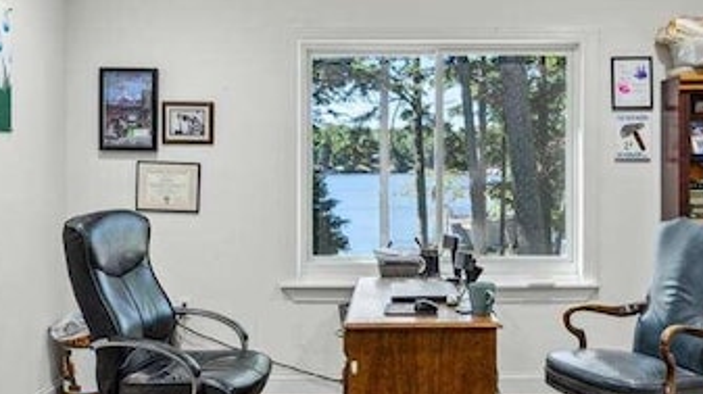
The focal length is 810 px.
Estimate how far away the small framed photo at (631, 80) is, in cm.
456.6
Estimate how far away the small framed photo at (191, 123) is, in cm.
458.6
